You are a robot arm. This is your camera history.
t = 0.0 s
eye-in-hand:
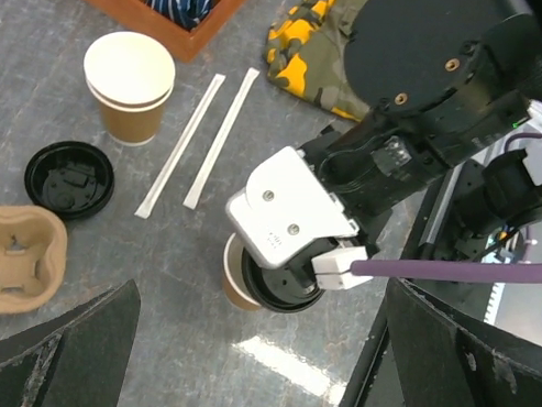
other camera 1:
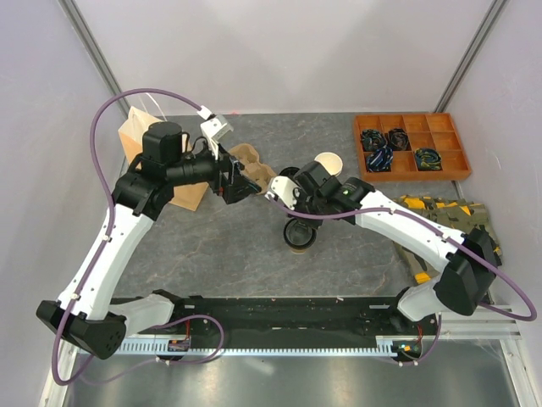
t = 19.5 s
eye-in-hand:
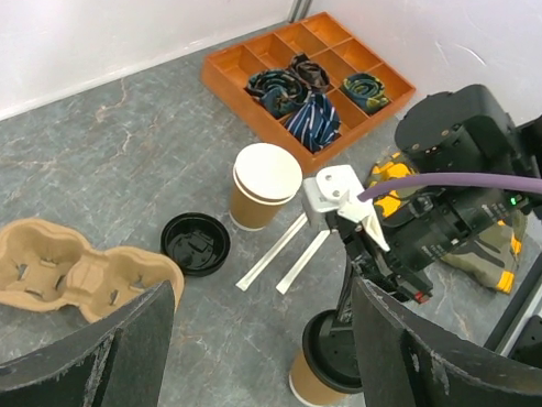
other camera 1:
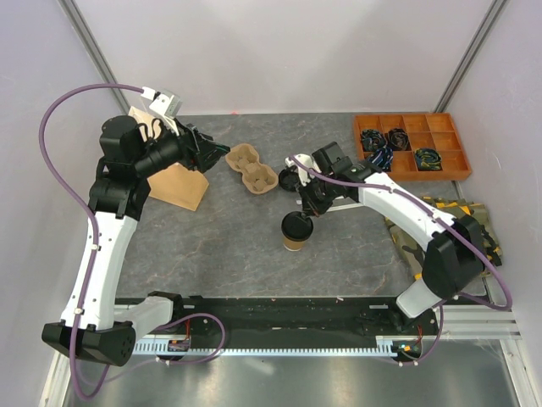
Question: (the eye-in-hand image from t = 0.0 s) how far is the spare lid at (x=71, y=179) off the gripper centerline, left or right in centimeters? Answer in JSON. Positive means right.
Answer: {"right_cm": -21.2}

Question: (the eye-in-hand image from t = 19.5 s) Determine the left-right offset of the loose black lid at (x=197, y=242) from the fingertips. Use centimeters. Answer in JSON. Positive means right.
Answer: {"right_cm": -8.9}

